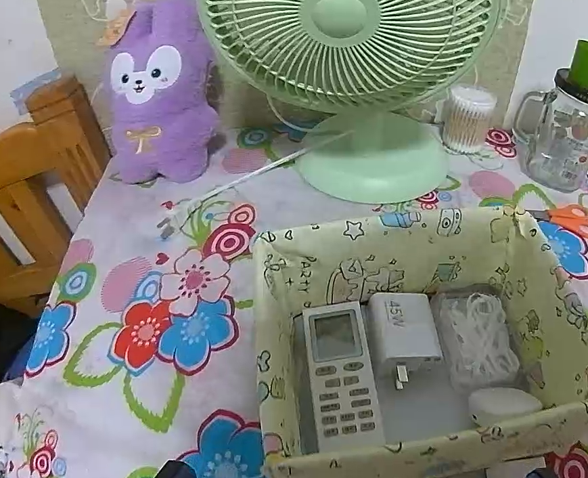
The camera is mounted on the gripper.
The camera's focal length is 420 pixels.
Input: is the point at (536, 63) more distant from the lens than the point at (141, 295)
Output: yes
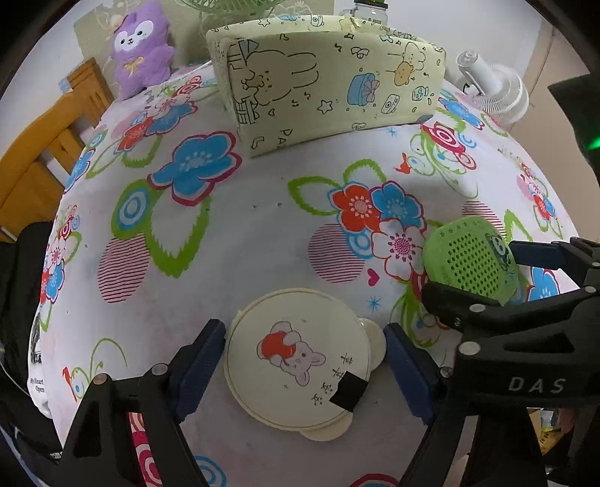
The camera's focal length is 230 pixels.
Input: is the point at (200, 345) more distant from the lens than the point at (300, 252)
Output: no
